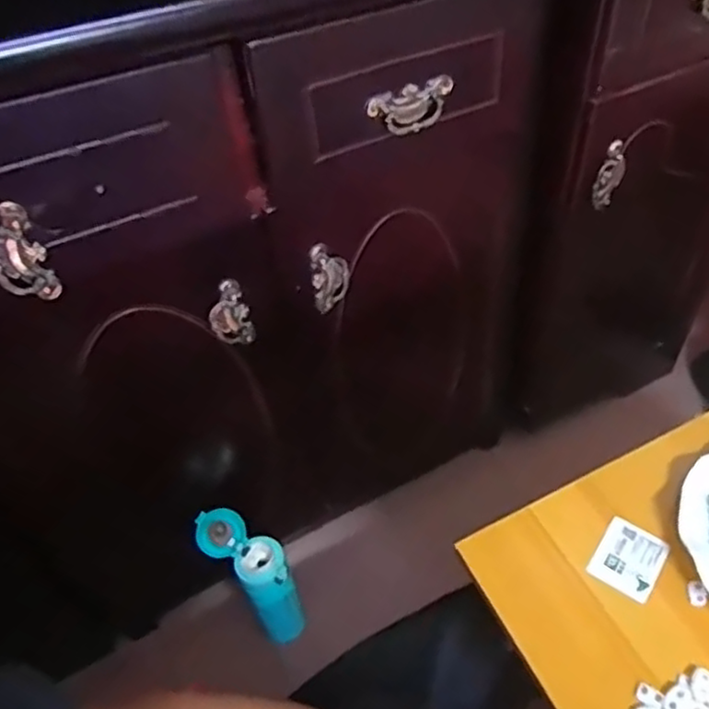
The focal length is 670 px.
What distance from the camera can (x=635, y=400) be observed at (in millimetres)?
1212

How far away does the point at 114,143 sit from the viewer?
1.732ft

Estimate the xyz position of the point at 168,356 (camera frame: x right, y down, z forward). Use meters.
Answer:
(-0.187, 0.002, 0.707)

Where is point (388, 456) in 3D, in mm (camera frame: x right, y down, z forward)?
(54, 153, 1015)

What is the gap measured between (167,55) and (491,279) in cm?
50.1

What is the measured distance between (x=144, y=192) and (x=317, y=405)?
36.9 cm

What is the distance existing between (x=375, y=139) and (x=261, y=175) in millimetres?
112

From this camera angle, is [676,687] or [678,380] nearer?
[676,687]

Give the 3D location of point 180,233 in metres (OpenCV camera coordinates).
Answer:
(-0.152, -0.108, 0.612)

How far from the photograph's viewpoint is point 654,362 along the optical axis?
120.1 centimetres

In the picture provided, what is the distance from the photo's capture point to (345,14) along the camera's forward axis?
1.767 feet

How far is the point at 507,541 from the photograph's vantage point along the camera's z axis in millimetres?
546

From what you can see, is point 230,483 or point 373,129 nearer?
point 373,129

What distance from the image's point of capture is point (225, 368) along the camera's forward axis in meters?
0.751

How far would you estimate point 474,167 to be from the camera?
0.744m

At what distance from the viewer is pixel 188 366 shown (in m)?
0.725

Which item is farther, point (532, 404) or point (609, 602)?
point (532, 404)

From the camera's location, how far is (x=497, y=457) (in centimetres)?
112.9

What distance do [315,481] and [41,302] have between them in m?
0.479

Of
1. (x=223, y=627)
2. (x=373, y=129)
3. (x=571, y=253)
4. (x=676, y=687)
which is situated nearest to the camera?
(x=676, y=687)

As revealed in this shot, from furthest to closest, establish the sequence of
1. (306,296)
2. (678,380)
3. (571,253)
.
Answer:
(678,380), (571,253), (306,296)

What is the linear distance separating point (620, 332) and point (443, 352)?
1.120 feet

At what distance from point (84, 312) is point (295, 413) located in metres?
0.299
